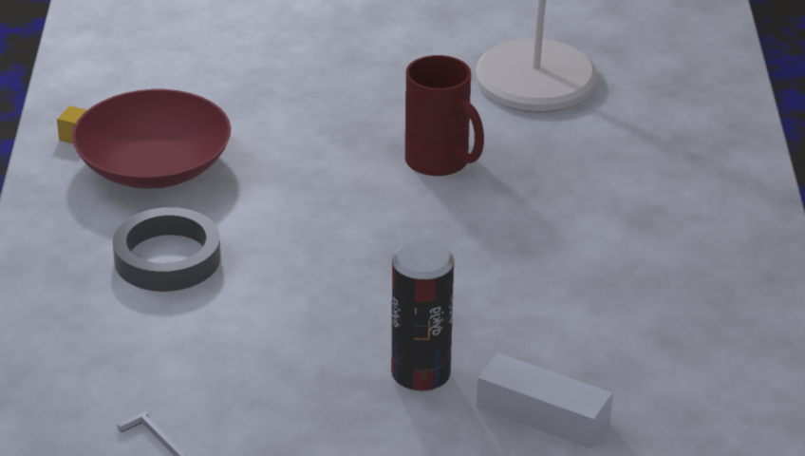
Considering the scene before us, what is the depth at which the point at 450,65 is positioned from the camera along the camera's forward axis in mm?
2131

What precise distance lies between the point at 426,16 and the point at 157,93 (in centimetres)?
36.1

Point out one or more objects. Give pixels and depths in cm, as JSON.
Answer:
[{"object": "can", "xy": [421, 315], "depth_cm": 181.6}]

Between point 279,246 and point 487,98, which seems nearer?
point 279,246

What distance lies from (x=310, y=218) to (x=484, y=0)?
0.464 m

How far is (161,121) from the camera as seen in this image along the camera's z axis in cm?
218.9

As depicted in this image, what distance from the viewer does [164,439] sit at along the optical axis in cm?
180.8

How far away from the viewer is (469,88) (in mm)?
2104

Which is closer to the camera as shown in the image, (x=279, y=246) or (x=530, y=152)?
(x=279, y=246)

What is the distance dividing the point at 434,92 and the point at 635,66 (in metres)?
0.323

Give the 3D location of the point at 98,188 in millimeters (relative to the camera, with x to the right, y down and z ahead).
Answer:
(-304, -39, 2117)

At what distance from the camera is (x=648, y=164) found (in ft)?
7.086

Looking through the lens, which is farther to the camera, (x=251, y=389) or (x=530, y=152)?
(x=530, y=152)

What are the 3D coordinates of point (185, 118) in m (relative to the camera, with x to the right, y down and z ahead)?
(-0.224, -0.113, 2.186)

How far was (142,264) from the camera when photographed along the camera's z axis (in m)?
1.978

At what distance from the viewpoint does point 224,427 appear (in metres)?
1.832

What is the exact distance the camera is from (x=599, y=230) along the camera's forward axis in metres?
2.068

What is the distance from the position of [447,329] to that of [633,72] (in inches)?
22.41
